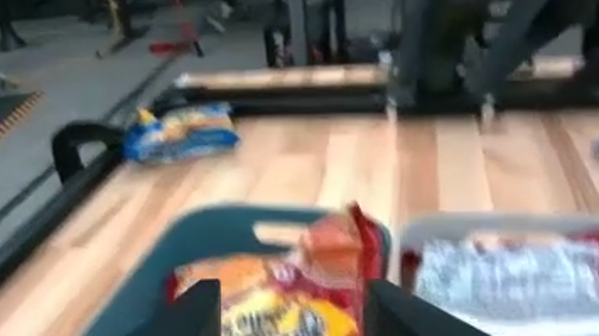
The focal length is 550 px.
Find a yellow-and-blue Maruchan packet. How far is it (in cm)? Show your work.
Location: (191, 134)
Endpoints: (125, 139), (233, 128)
Size in pixels = sqrt((233 - 125)**2 + (139 - 128)**2) = 109 px
Real size ~ 12.9 cm
Depth = focal length * real size / size in pixels = 550 * 12.9 / 109 = 65.1 cm
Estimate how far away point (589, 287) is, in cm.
27.7
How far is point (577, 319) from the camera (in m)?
0.267
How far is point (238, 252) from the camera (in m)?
0.385
